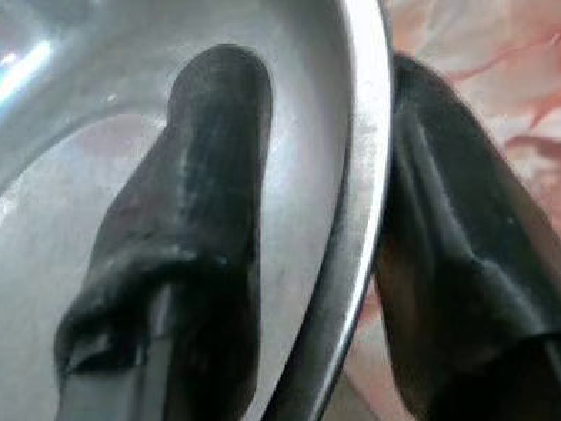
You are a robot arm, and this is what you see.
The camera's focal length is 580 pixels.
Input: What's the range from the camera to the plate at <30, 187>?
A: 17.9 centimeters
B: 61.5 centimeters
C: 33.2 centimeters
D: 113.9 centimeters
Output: A
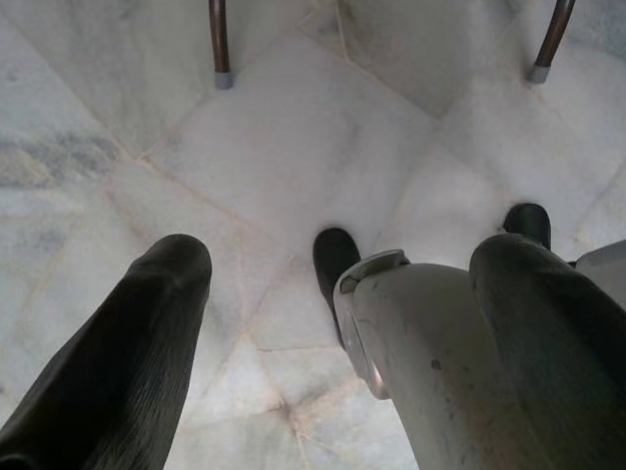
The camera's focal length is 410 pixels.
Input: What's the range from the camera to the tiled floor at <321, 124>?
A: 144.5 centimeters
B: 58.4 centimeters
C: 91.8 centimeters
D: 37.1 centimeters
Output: B
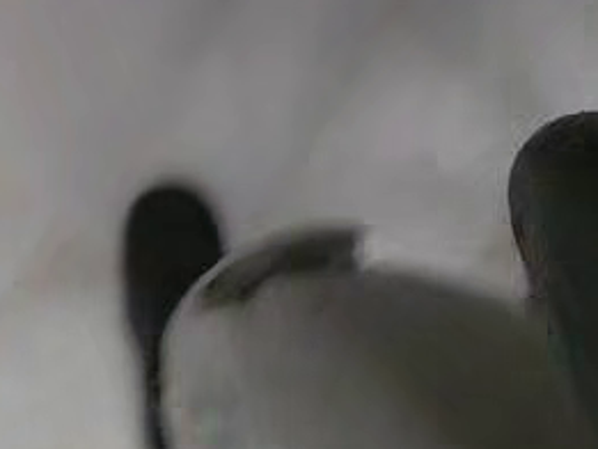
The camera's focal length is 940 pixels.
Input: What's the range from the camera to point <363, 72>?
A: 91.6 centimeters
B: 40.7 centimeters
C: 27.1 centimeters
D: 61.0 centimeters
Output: D
